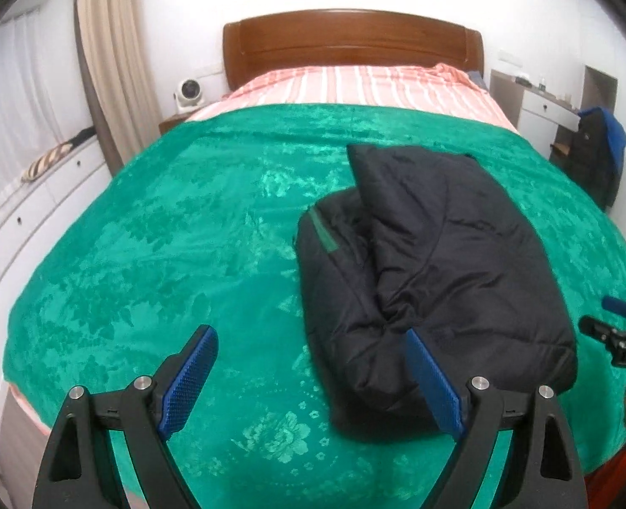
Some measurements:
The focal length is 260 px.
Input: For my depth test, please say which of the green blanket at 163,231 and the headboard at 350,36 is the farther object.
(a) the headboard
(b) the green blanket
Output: (a) the headboard
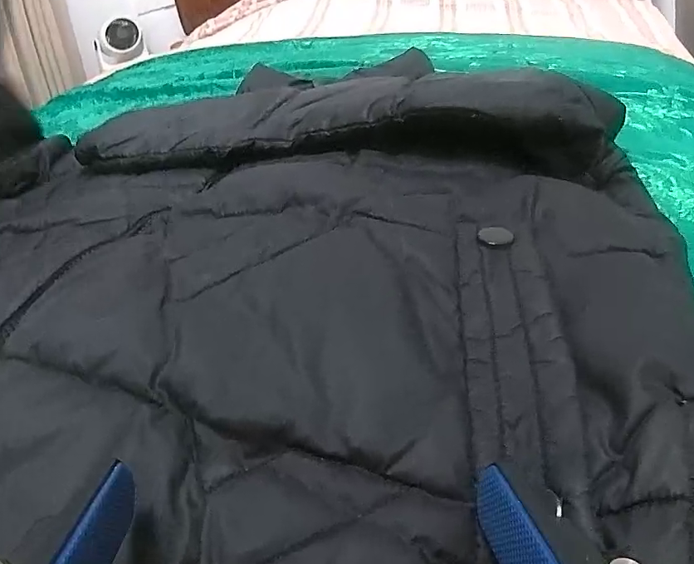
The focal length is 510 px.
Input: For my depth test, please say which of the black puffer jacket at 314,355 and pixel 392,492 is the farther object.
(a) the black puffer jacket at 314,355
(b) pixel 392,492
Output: (a) the black puffer jacket at 314,355
